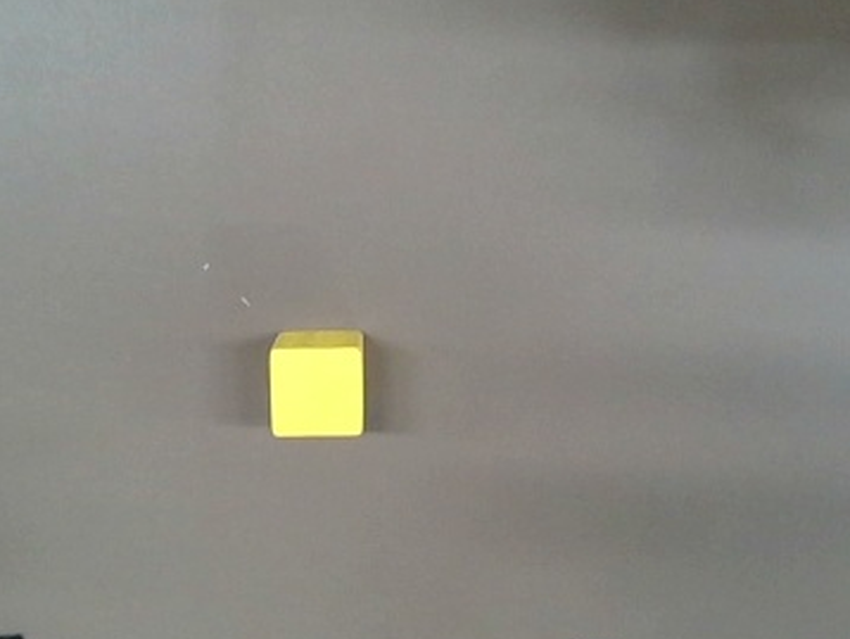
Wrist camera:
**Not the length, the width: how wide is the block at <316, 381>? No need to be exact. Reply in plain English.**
A grasp on the block at <316, 381> requires a jaw opening of about 5cm.

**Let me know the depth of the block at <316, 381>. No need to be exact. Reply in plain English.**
The block at <316, 381> is at a depth of 50cm.

